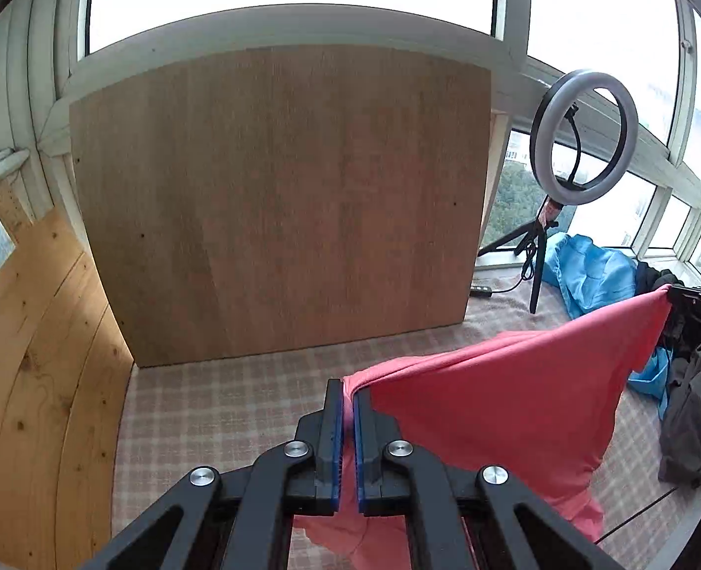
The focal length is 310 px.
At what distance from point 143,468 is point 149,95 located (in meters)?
0.461

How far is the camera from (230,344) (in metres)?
0.434

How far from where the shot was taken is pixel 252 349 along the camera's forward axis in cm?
44.8

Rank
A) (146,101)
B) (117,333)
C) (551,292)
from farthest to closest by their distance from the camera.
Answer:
1. (551,292)
2. (117,333)
3. (146,101)

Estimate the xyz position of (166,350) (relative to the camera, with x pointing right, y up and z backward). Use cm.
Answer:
(-29.0, -9.8, -40.6)

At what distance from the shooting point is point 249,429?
338 mm

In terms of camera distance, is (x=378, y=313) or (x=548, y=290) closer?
(x=378, y=313)

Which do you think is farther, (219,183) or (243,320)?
(243,320)

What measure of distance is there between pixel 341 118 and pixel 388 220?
15.4 centimetres

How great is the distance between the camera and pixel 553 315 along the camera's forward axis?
52.5 centimetres

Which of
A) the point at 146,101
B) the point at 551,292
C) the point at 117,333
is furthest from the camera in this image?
the point at 551,292

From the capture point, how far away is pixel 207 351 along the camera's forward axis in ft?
1.397

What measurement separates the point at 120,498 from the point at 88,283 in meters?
0.308

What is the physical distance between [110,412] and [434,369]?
1.454ft

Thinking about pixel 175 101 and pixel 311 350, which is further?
pixel 311 350

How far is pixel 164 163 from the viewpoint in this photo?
29.4 centimetres

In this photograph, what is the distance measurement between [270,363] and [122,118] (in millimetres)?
396

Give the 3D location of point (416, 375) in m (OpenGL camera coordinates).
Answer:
(0.027, -0.037, -0.119)

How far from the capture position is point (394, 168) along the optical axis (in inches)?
14.97

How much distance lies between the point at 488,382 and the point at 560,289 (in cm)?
63.6

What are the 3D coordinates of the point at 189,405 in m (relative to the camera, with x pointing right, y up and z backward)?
(-0.223, -0.162, -0.353)

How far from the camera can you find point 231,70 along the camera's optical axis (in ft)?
0.874

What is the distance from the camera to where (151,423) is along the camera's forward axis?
0.321 m
